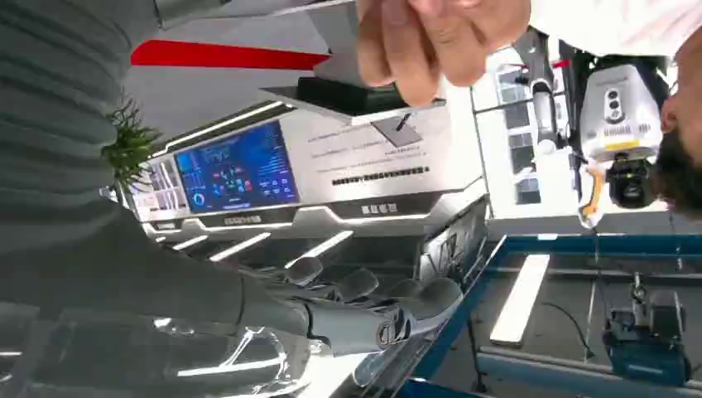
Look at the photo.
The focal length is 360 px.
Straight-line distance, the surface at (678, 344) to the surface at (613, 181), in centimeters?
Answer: 77.1 centimeters.
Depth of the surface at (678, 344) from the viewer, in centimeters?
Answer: 157.2 centimeters.
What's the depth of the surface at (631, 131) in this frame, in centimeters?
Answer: 146.8 centimeters.
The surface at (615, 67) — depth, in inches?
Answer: 57.8 inches.
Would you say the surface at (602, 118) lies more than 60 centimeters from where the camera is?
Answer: Yes.
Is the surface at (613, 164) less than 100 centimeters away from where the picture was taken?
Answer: No.
